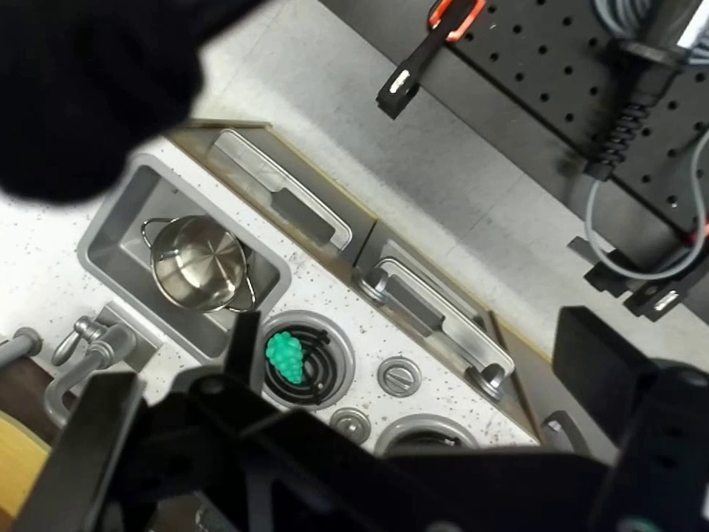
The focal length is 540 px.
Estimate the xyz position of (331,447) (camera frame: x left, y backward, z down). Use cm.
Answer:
(0.4, -8.8, 2.9)

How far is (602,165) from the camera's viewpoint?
0.421 meters

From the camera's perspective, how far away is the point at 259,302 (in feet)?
2.260

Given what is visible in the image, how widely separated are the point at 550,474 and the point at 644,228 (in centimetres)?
42.6

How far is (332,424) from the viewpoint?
69.2cm

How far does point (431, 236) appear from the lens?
1.197 metres

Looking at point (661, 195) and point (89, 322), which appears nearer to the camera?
point (661, 195)

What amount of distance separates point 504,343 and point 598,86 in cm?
62.6

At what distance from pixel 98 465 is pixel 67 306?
73.1cm

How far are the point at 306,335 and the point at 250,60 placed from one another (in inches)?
29.99

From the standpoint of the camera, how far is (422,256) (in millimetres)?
1179

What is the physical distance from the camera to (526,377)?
88.7 cm

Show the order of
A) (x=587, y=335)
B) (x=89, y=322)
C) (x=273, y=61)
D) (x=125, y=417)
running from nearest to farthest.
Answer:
(x=125, y=417) < (x=587, y=335) < (x=89, y=322) < (x=273, y=61)

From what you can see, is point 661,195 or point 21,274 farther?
point 21,274

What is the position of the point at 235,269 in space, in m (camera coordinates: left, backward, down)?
(0.153, -0.690, 0.004)

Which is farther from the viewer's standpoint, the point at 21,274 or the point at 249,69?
the point at 249,69

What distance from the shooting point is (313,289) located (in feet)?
2.160

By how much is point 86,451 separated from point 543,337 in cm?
122.2

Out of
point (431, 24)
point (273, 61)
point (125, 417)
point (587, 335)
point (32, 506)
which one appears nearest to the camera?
point (32, 506)

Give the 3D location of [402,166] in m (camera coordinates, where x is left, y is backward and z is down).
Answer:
(-0.102, -1.173, -0.213)

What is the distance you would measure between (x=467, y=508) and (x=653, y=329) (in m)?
1.275

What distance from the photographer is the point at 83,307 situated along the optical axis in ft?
2.366

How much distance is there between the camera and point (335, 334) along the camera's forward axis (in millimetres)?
656
